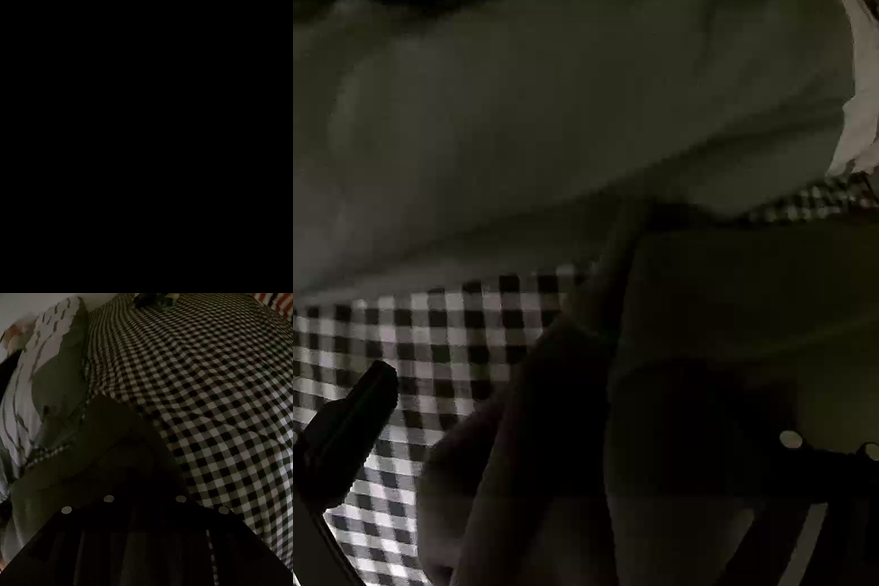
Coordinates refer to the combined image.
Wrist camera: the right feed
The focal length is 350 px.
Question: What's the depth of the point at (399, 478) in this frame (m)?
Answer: 0.162 metres

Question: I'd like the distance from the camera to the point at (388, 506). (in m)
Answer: 0.156 metres

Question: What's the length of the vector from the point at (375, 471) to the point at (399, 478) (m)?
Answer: 0.016 metres

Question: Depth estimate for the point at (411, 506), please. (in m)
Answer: 0.159 metres

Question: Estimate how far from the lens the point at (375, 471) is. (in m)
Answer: 0.161 metres

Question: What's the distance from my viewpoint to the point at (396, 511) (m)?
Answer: 0.156 metres

